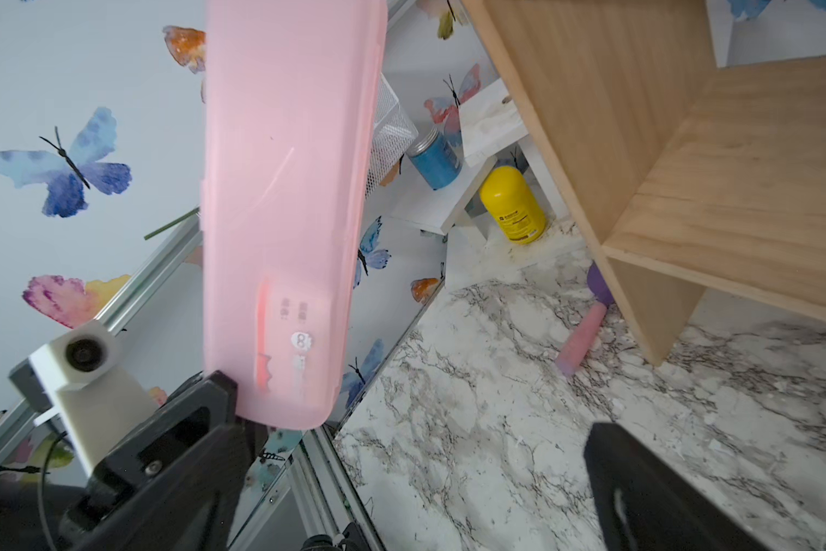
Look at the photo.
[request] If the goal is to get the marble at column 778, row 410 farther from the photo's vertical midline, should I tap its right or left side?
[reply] left
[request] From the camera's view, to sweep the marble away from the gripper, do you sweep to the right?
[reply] yes
